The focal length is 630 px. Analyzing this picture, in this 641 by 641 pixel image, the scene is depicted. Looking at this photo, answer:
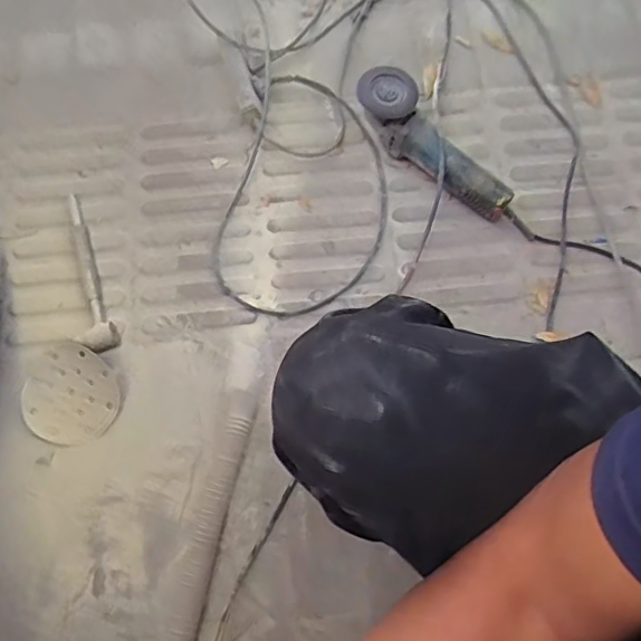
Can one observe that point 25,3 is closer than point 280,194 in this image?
No

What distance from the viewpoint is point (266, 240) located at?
998 mm

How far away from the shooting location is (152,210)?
1022 mm

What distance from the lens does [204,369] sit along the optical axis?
0.927 meters

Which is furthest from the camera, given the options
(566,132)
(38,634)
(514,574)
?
(566,132)

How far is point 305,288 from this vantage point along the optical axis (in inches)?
38.34

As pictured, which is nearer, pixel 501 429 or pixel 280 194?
pixel 501 429

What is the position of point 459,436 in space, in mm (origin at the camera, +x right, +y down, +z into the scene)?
(84, 69, 377)

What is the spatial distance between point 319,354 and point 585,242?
0.732 meters

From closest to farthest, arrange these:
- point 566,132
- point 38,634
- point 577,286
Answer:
point 38,634 < point 577,286 < point 566,132

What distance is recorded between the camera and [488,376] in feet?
1.281

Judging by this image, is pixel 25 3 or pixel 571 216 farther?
pixel 25 3

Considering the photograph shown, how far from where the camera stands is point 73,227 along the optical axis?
1.004 m

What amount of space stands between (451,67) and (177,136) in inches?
20.21

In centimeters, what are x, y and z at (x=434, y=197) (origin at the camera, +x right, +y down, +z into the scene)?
(18.8, -20.3, 103.0)

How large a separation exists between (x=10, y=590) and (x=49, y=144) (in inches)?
27.78

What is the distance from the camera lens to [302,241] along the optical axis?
99.8 cm

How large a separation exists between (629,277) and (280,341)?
55.5cm

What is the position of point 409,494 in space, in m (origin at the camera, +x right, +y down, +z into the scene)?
(0.053, 0.104, 0.377)

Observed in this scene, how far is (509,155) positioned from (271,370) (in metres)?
0.546

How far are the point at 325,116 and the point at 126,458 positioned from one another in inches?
25.29

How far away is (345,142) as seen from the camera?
1.067m

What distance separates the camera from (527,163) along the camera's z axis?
105.0 centimetres
